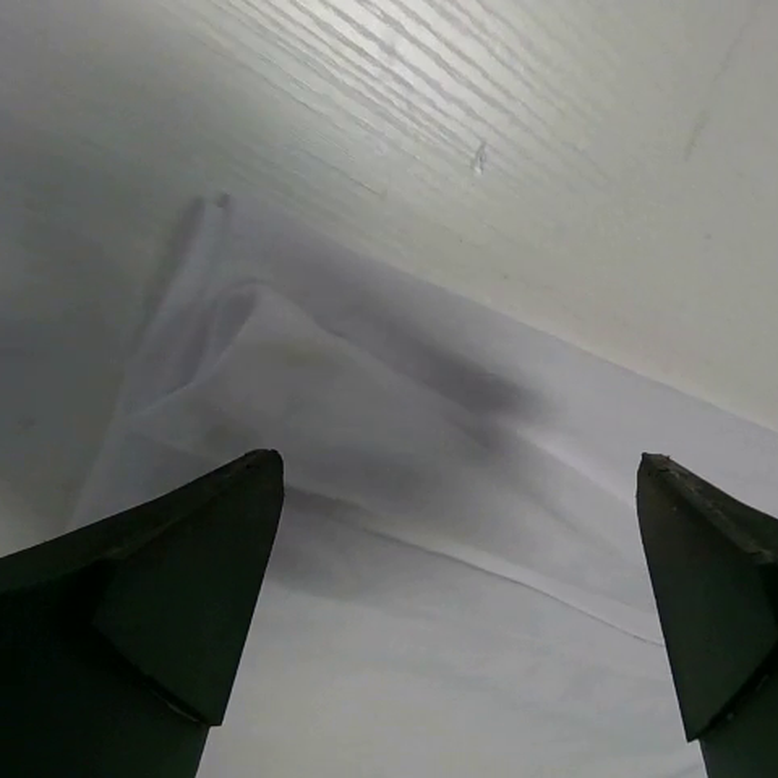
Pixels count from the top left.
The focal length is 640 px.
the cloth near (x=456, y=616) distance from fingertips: 0.10 metres
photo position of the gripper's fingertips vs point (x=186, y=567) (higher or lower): higher
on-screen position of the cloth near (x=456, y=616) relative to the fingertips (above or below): below
